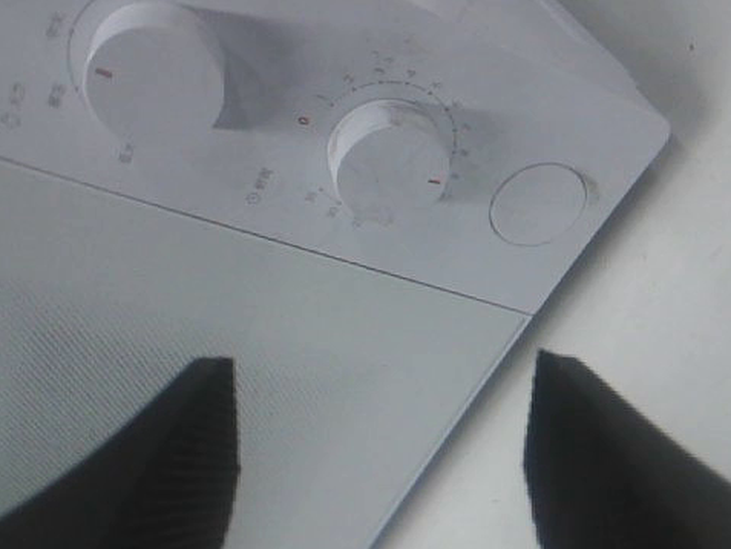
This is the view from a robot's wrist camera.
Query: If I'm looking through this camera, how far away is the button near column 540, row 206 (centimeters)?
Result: 27.0
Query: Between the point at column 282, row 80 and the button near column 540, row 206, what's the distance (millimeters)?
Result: 103
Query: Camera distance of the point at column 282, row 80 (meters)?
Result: 0.227
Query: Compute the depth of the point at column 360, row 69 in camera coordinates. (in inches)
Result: 9.0
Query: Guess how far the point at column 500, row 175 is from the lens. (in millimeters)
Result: 259
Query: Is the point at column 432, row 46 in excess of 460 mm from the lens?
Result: No.
